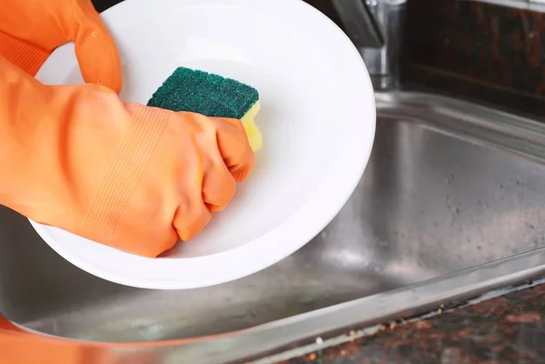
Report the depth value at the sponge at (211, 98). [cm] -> about 69.7 centimetres
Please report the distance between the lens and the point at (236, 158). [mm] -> about 644 millimetres
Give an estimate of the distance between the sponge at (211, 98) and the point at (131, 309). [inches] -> about 12.1 inches
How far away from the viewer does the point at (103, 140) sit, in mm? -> about 608 millimetres
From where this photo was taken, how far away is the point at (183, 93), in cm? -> about 70.6 centimetres
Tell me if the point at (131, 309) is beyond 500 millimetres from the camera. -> yes
